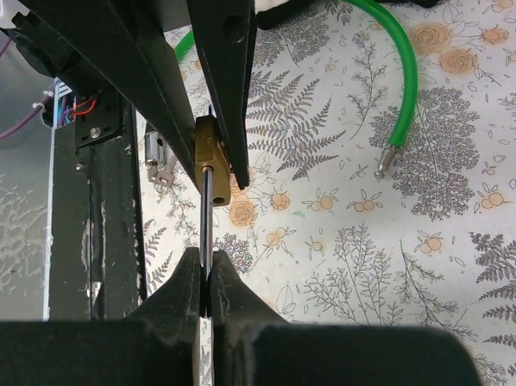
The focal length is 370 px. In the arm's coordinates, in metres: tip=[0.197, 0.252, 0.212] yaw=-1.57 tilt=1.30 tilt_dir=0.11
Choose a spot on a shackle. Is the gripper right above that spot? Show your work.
Shackle: pixel (206, 216)
Spot straight below the gripper: (297, 318)
Offset right in the image ≈ 0.007 m, after correcting for the viewing angle (in raw pixels, the point is left of the landing spot)
Offset up in the image ≈ 0.010 m
Image right, in the arm's axes = (cos(yaw), sin(yaw)) = (cos(-1.57), sin(-1.57)) = (0.001, -1.000)
Image up, in the arm's axes = (-sin(yaw), cos(yaw)) = (1.000, 0.001)
Move = offset right · image right + offset up · image up = 0.007 · (0.001, -1.000) + 0.010 · (1.000, 0.001) = (0.010, -0.007) m
Goal = tip + move = (0.197, 0.252) + (0.010, -0.007) = (0.207, 0.245) m
Length of the move = √(0.010² + (-0.007)²) = 0.012 m
Lined up (within 0.02 m)? 0.012 < 0.02, so yes
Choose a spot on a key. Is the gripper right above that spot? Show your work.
Key: pixel (158, 166)
Spot straight below the gripper: (297, 318)
Offset right in the image ≈ -0.139 m
Offset up in the image ≈ 0.175 m
Image right, in the arm's axes = (cos(yaw), sin(yaw)) = (cos(-1.57), sin(-1.57)) = (0.001, -1.000)
Image up, in the arm's axes = (-sin(yaw), cos(yaw)) = (1.000, 0.001)
Move = offset right · image right + offset up · image up = -0.139 · (0.001, -1.000) + 0.175 · (1.000, 0.001) = (0.175, 0.139) m
Goal = tip + move = (0.197, 0.252) + (0.175, 0.139) = (0.372, 0.391) m
Length of the move = √(0.175² + 0.139²) = 0.223 m
Lined up (within 0.02 m)? 0.223 ≥ 0.02, so no
